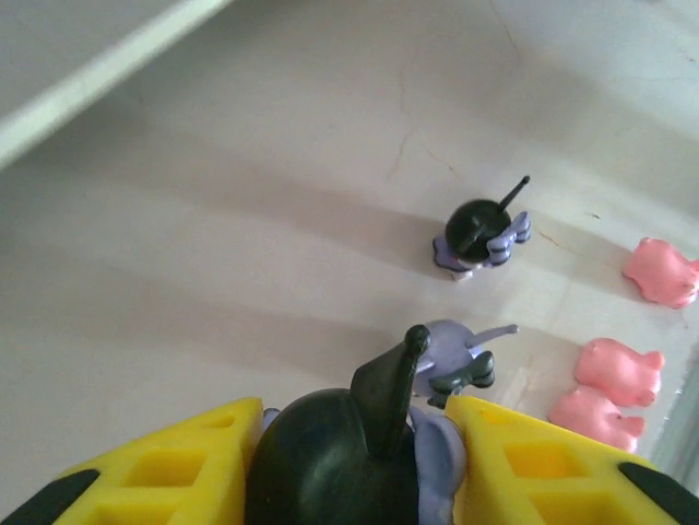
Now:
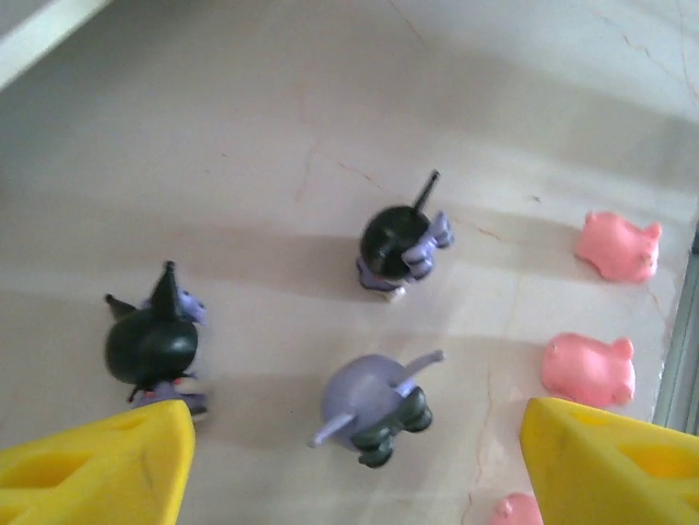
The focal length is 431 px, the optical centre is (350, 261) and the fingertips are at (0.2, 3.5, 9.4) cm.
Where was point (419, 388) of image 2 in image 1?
[490, 352]
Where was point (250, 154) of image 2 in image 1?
[352, 130]
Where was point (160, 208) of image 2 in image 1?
[272, 164]
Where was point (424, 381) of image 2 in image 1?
[492, 348]
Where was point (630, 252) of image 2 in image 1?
[674, 279]
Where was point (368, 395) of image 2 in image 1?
[445, 350]
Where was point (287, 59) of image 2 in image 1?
[393, 47]
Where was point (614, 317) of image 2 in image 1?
[649, 333]
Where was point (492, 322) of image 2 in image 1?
[540, 316]
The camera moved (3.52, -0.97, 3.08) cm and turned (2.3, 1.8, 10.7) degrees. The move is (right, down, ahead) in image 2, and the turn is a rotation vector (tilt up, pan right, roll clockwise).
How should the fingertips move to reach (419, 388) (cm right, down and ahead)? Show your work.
In image 1: (490, 352)
Lens distortion: small
Without the rotation = (490, 352) rotated by (-2.3, -1.8, -10.7) degrees = (492, 343)
Parallax in x = 492 - 419 = 73 px
Pixels from centre = 492 - 350 = 142 px
Depth = (focal length · move right - pixels from centre · move ahead) / parallax = (431 · 3.52 - 142 · 3.08) / 73 = (1517.12 - 437.36) / 73 = 1079.76 / 73 = 14.8 cm
Right of the camera = (x - centre x) · depth / focal length = (419 - 350) · 14.8 / 431 = 2.4 cm
Down from the camera = (y - centre y) · depth / focal length = (388 - 261) · 14.8 / 431 = 4.4 cm
Offset = (right, down, depth) - fingertips = (2.4, 4.4, 14.8) - (0.2, 3.5, 9.4) = (2.2, 0.9, 5.4) cm
Would closing now pinch that exact spot? no
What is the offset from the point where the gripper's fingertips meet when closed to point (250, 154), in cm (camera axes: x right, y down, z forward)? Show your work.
In image 1: (352, 130)
Lens distortion: small
Without the rotation = (352, 130) rotated by (-2.3, -1.8, -10.7) degrees = (316, 152)
Parallax in x = 316 - 250 = 66 px
Pixels from centre = 316 - 350 = -34 px
Depth = (focal length · move right - pixels from centre · move ahead) / parallax = (431 · 3.52 - (-34) · 3.08) / 66 = (1517.12 - (-104.72)) / 66 = 1621.84 / 66 = 24.6 cm
Right of the camera = (x - centre x) · depth / focal length = (250 - 350) · 24.6 / 431 = -5.7 cm
Down from the camera = (y - centre y) · depth / focal length = (154 - 261) · 24.6 / 431 = -6.1 cm
Offset = (right, down, depth) - fingertips = (-5.7, -6.1, 24.6) - (0.2, 3.5, 9.4) = (-5.9, -9.6, 15.2) cm
Would closing now pinch that exact spot? no
